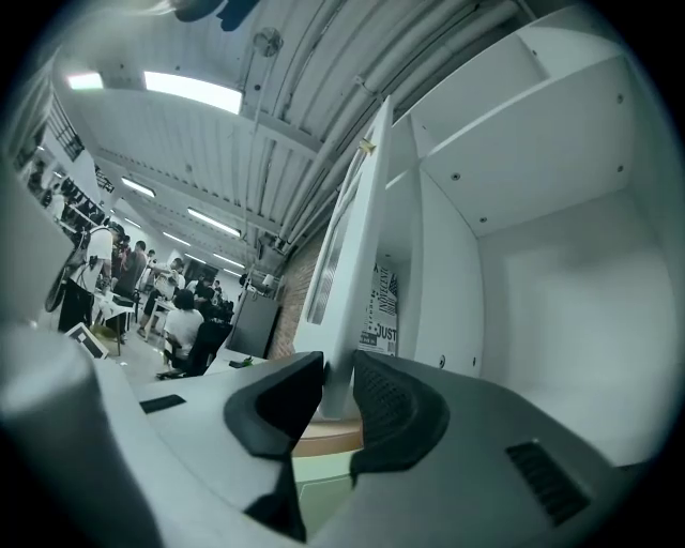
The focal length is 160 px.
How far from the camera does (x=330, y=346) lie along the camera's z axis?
11.0cm

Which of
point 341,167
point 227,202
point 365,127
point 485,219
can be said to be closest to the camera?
point 485,219

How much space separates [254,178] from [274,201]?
491 millimetres

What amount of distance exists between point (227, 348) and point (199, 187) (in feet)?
9.357

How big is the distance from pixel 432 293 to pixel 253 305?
7.680ft

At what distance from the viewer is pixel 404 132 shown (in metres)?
0.266

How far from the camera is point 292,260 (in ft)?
9.955

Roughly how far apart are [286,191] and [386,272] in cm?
217.9

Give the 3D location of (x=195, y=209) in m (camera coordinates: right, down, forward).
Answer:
(-2.990, -1.252, 2.552)

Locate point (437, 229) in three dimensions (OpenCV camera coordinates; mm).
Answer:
(124, -52, 188)

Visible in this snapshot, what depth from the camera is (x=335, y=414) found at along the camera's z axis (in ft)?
0.314

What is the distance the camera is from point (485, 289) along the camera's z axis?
0.867 feet

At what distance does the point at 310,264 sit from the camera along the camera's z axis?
1.771 meters

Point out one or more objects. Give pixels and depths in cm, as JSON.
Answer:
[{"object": "door", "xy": [362, 236], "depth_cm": 12.3}]

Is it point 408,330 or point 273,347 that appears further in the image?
point 273,347

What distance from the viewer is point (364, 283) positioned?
0.117 meters

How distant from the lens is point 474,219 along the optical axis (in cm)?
27.0

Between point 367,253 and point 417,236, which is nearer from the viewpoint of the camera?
point 367,253
